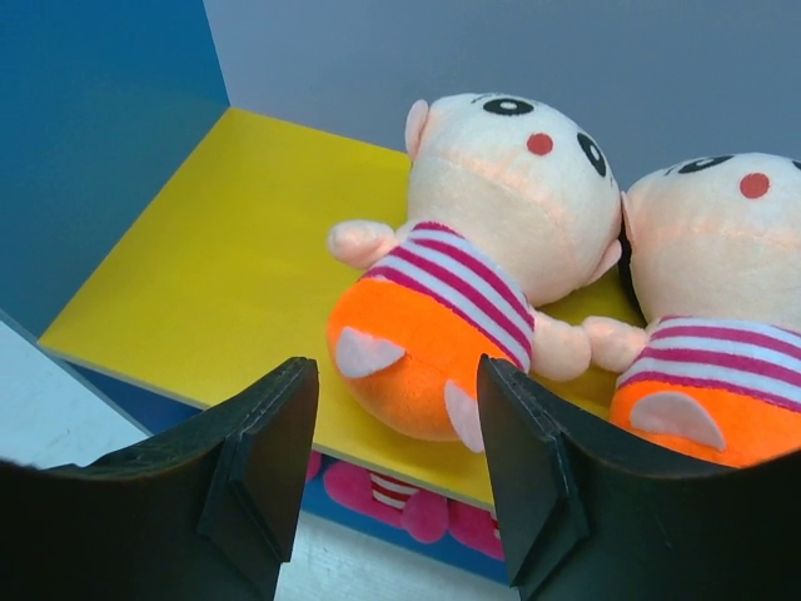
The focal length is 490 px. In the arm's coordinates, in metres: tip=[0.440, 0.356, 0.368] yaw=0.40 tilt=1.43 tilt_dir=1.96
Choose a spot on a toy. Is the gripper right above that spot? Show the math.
Toy: pixel (510, 228)
Spot straight below the gripper: (385, 410)
Error right in the image ≈ 0.052 m
Error up in the image ≈ 0.075 m
Image right, in the arm's axes = (cos(yaw), sin(yaw)) = (cos(0.40), sin(0.40)) = (0.921, 0.389)
Image up, in the arm's axes = (-sin(yaw), cos(yaw)) = (-0.389, 0.921)
Move = error right × image right + error up × image up = 0.052 × (0.921, 0.389) + 0.075 × (-0.389, 0.921) = (0.019, 0.089) m
New position = tip + move = (0.440, 0.356) + (0.019, 0.089) = (0.459, 0.445) m
Length of the move = √(0.019² + 0.089²) = 0.091 m
Lined up (within 0.02 m)? 0.091 ≥ 0.02, so no
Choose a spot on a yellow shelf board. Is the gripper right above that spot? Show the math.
Yellow shelf board: pixel (218, 288)
Spot straight below the gripper: (385, 410)
Error right in the image ≈ -0.091 m
Error up in the image ≈ 0.084 m
Image right, in the arm's axes = (cos(yaw), sin(yaw)) = (cos(0.40), sin(0.40)) = (0.921, 0.389)
Image up, in the arm's axes = (-sin(yaw), cos(yaw)) = (-0.389, 0.921)
Move = error right × image right + error up × image up = -0.091 × (0.921, 0.389) + 0.084 × (-0.389, 0.921) = (-0.116, 0.042) m
New position = tip + move = (0.440, 0.356) + (-0.116, 0.042) = (0.324, 0.398) m
Length of the move = √((-0.116)² + 0.042²) = 0.123 m
Lined up (within 0.02 m)? 0.123 ≥ 0.02, so no
